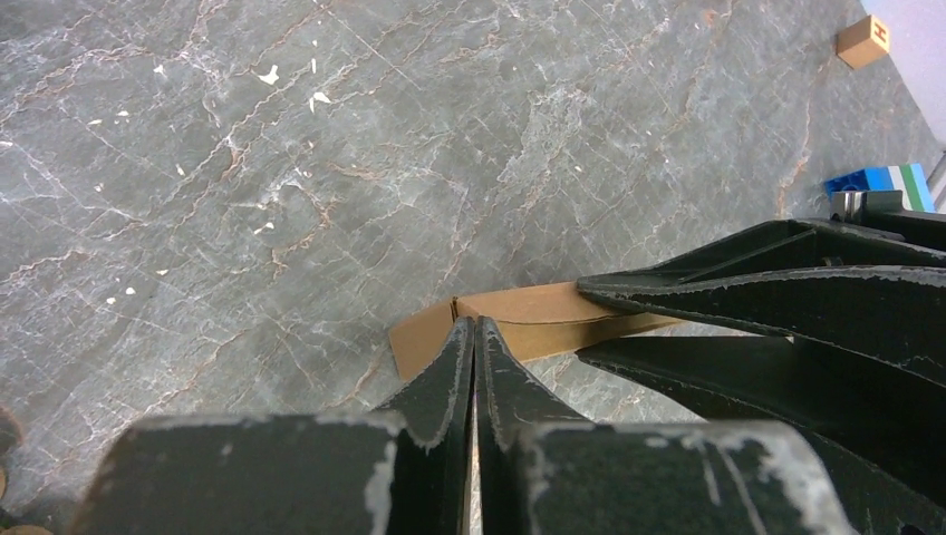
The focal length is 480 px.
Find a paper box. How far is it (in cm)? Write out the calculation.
Position in the image: (536, 318)
Edge pixels: (527, 286), (540, 357)
Apparent size = sqrt((540 - 527)^2 + (357 - 286)^2) = 72 px
Physical size: about 2.6 cm
Distance = focal length * physical size / apparent size = 480 * 2.6 / 72 = 17.3 cm
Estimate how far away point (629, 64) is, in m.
0.344
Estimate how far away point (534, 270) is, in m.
0.280
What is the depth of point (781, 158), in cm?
40.3
